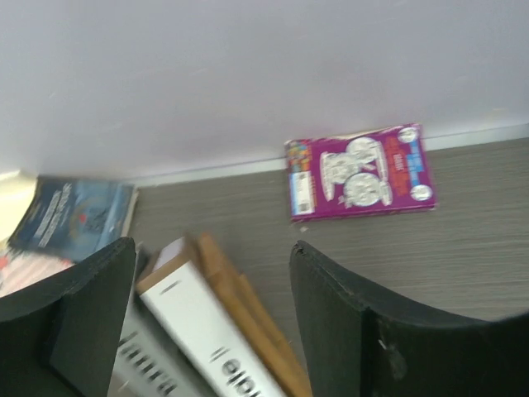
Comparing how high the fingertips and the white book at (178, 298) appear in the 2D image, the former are higher.
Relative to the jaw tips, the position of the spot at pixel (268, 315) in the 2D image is lower.
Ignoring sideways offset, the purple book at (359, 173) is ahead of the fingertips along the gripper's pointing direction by 0.287 m.
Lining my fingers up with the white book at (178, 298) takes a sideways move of 0.026 m left.
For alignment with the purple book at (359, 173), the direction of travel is right.
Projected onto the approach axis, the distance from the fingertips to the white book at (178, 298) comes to 0.037 m.
